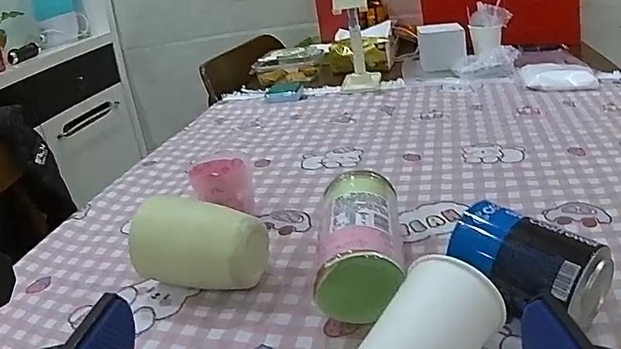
Question: Is the white paper cup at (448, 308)'s pixel x-coordinate less than half the image width? Return JSON.
Answer: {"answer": "no"}

Question: If we cropped this photo down to only its left half, would the white paper cup still be in it? Return JSON.
Answer: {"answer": "no"}

